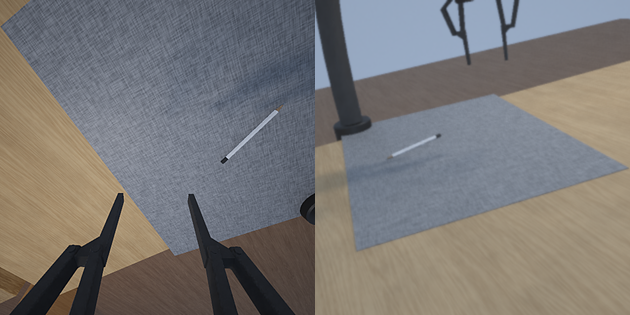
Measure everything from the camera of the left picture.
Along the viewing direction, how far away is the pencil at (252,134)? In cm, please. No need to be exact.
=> Roughly 27 cm from the viewpoint.
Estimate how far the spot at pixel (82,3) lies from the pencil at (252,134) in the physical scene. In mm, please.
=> 316 mm
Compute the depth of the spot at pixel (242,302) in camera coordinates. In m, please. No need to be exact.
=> Close to 1.80 m.
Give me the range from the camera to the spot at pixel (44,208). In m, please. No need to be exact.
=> Around 0.35 m.
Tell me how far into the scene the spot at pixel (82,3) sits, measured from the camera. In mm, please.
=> 198 mm from the camera.
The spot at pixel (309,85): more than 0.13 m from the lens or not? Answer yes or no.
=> yes
